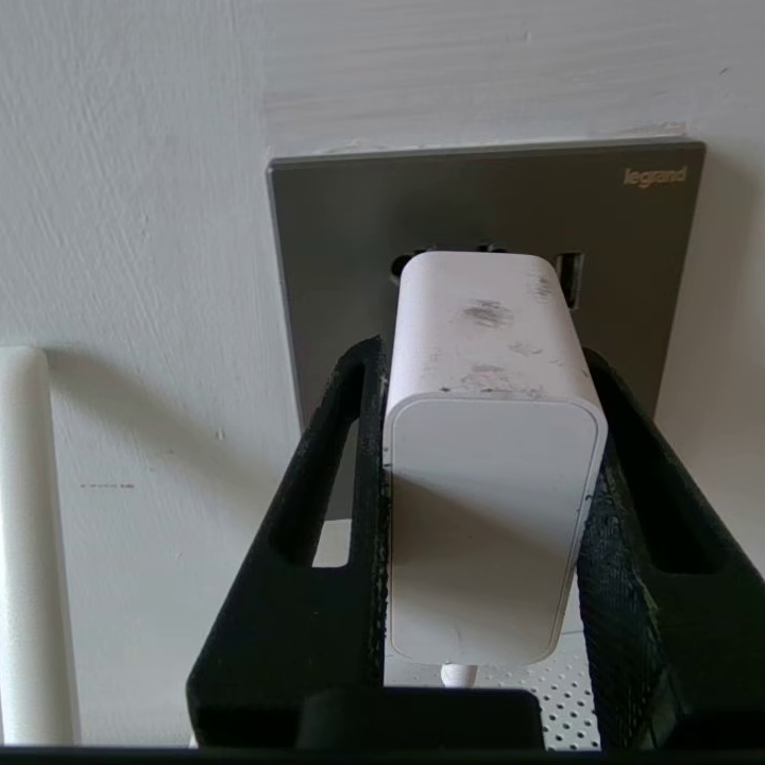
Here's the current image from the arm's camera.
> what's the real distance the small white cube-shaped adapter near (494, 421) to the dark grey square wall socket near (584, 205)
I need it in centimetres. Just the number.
6.9
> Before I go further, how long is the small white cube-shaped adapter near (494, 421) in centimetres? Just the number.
7.1
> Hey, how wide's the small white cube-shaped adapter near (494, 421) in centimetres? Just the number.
3.0
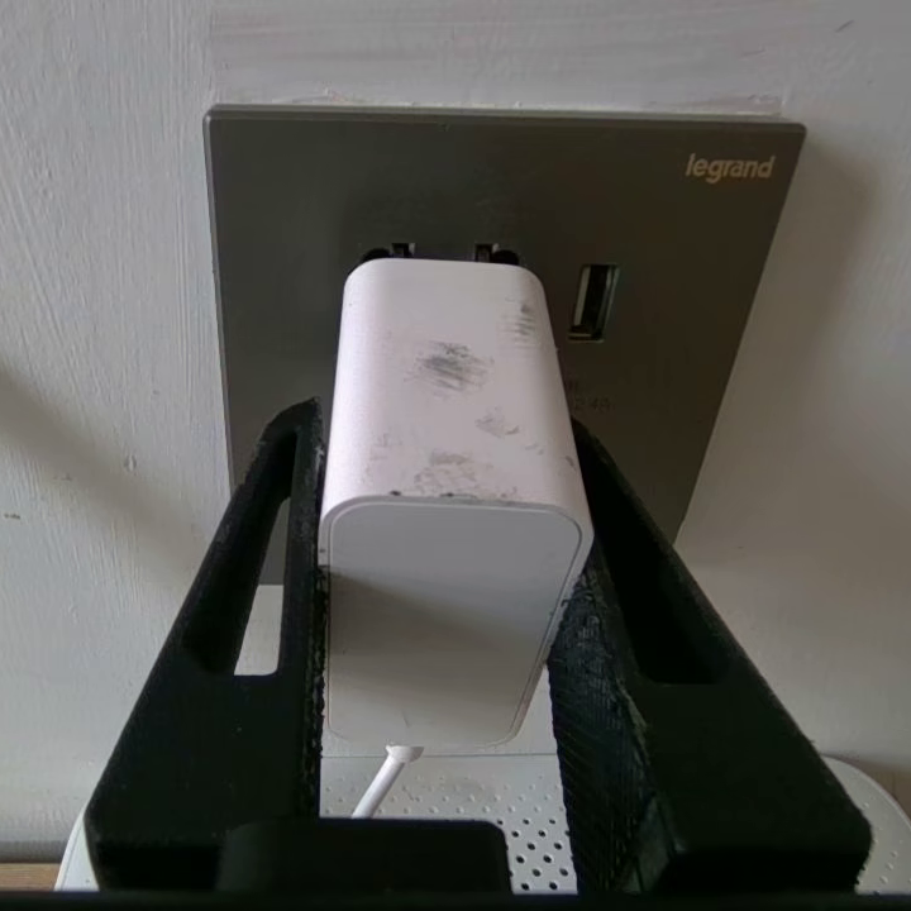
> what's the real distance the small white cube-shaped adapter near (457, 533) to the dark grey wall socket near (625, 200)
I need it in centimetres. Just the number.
6.4
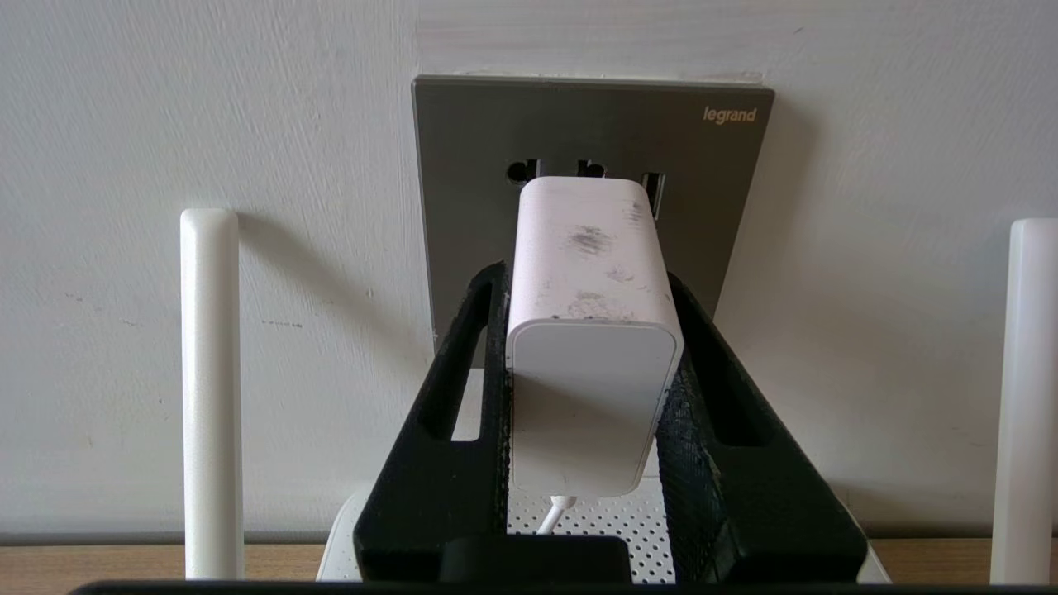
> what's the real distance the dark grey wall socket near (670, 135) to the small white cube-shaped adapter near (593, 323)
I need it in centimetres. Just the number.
6.6
